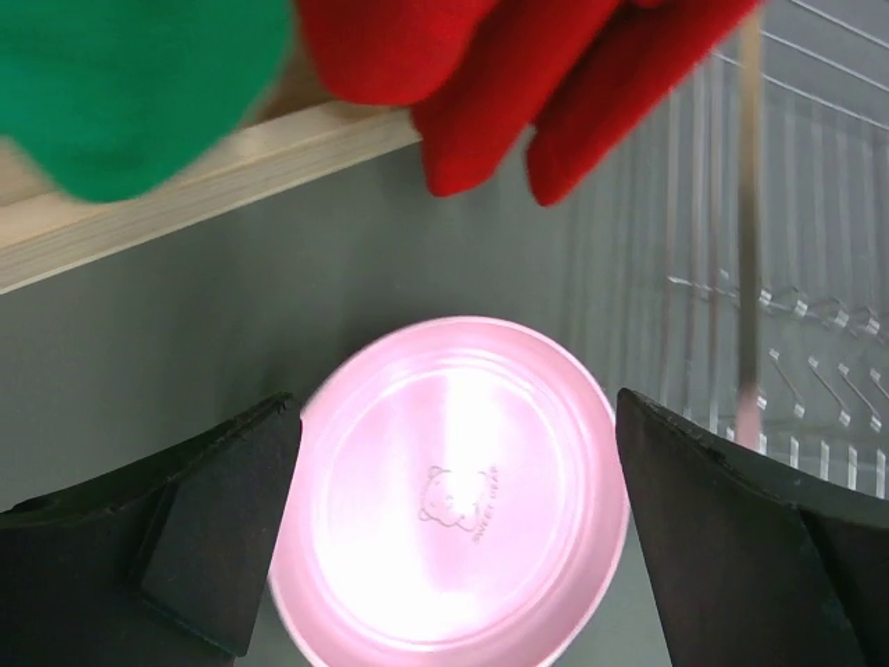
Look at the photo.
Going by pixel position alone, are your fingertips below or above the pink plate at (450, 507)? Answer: above
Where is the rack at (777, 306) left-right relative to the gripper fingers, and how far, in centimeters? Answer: 26.1 cm to the right
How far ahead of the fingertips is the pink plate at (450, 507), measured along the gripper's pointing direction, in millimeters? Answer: 40 mm
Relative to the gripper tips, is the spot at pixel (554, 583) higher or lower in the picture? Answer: lower
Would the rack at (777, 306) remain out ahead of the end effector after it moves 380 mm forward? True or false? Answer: false
